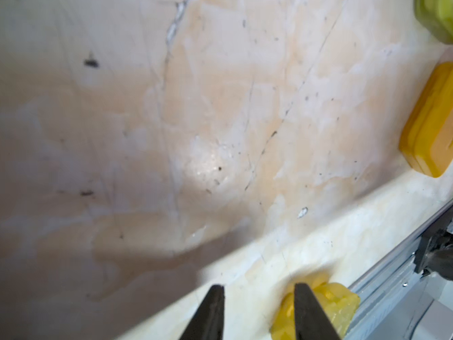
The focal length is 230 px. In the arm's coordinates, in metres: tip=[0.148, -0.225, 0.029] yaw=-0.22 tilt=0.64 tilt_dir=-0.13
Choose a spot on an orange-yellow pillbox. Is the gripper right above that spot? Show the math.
Orange-yellow pillbox: pixel (441, 120)
Going straight down, the gripper lands at: (231, 262)
Gap right in the image: about 0.158 m
Gap up in the image: about 0.047 m
Image right, in the arm's axes = (cos(yaw), sin(yaw)) = (cos(-0.22), sin(-0.22)) = (0.976, -0.218)
Image up, in the arm's axes = (-sin(yaw), cos(yaw)) = (0.218, 0.976)
Move = gap right * image right + gap up * image up = 0.158 * (0.976, -0.218) + 0.047 * (0.218, 0.976) = (0.164, 0.011) m
Target = tip + move = (0.148, -0.225) + (0.164, 0.011) = (0.312, -0.214) m
Distance to move = sqrt(0.164^2 + 0.011^2) = 0.164 m
Lined up (within 0.02 m)? 0.164 >= 0.02, so no
